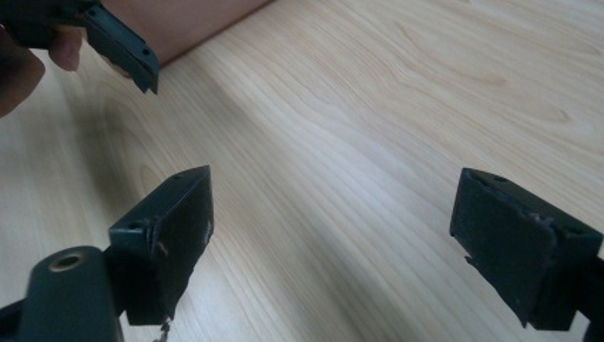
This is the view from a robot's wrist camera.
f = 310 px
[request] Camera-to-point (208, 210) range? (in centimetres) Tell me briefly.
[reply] The camera depth at point (208, 210) is 9.1 centimeters.
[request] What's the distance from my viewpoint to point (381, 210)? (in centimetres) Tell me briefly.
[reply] Looking through the camera, point (381, 210) is about 17.3 centimeters away.
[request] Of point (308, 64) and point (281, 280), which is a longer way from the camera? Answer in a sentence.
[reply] Between point (308, 64) and point (281, 280), the greater distance from the camera belongs to point (308, 64).
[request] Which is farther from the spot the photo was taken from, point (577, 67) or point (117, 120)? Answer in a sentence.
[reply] Looking at point (577, 67) and point (117, 120), the one further back is point (117, 120).
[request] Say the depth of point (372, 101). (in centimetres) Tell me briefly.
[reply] The camera is separated from point (372, 101) by 21.4 centimeters.
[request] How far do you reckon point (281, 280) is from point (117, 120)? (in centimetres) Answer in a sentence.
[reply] The actual distance between point (281, 280) and point (117, 120) is close to 18.6 centimeters.
